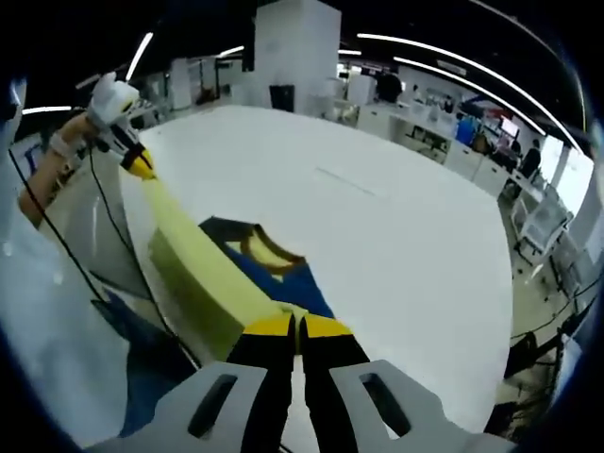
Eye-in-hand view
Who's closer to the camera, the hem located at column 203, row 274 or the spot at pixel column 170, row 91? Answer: The hem located at column 203, row 274, I think.
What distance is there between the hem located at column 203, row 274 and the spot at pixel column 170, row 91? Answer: Approximately 6486 mm.
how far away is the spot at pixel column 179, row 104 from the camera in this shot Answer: It's about 4316 mm away.
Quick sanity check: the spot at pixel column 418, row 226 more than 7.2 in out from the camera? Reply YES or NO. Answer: YES.
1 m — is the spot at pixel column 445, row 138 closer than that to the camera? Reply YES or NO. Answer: NO.
